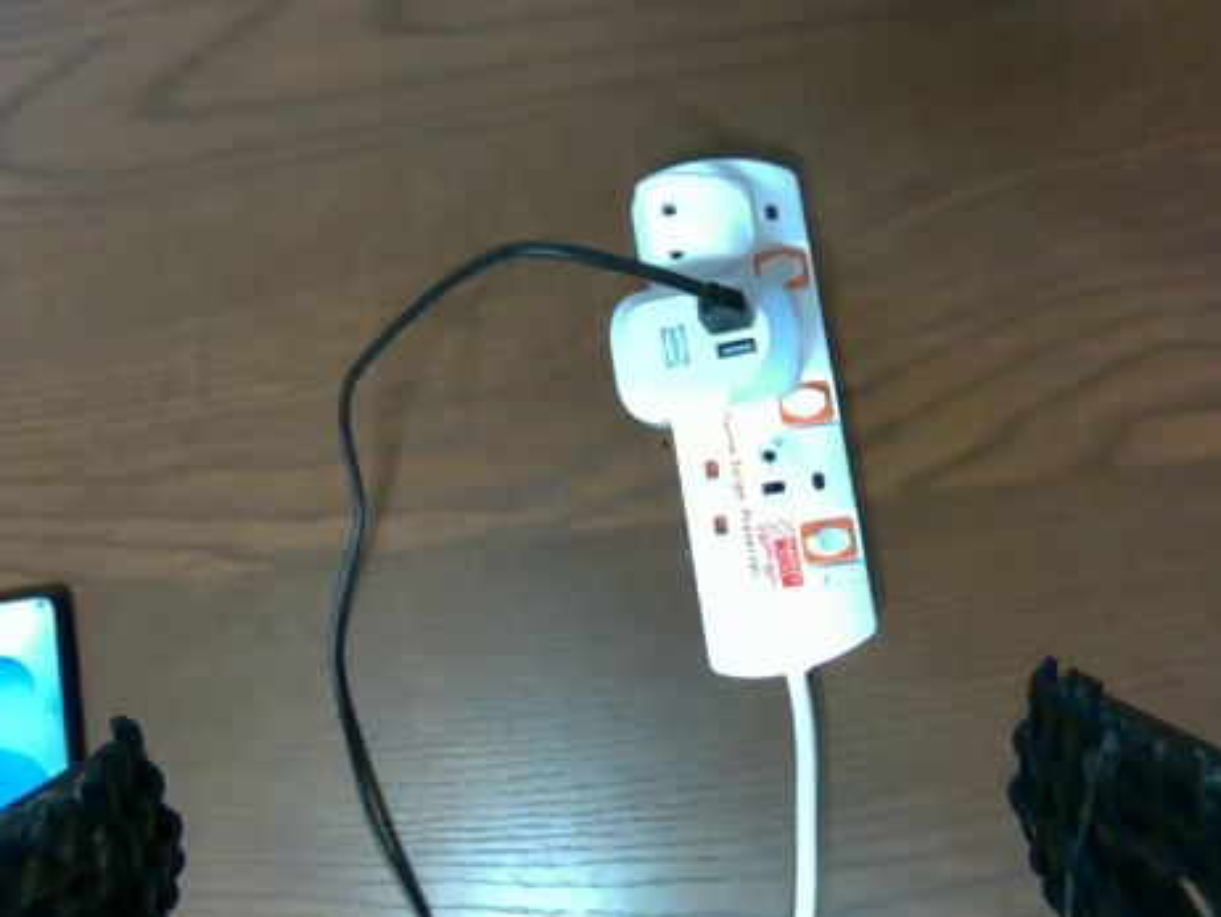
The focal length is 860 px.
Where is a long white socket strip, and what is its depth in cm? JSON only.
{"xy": [720, 210], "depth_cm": 33.9}
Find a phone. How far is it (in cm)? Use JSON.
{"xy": [9, 638], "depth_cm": 42.6}
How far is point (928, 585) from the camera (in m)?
0.34
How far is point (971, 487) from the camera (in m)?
0.34
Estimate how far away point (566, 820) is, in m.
0.37
